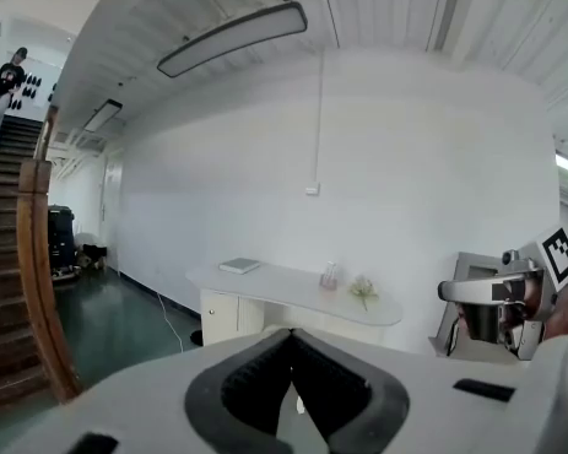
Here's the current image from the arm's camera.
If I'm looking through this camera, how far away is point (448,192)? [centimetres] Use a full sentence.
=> Along the camera's viewing axis, point (448,192) is 96.3 cm out.
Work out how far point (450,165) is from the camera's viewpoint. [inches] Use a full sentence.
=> The z-distance from the camera to point (450,165) is 37.5 in.
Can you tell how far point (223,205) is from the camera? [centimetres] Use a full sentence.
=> The camera sees point (223,205) at a depth of 157.5 cm.
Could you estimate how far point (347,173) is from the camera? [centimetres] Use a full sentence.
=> Point (347,173) lies at roughly 120.5 cm from the camera.
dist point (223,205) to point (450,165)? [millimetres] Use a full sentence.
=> A string stretched from point (223,205) to point (450,165) would measure 1754 mm.
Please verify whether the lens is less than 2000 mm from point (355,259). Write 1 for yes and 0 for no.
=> 1
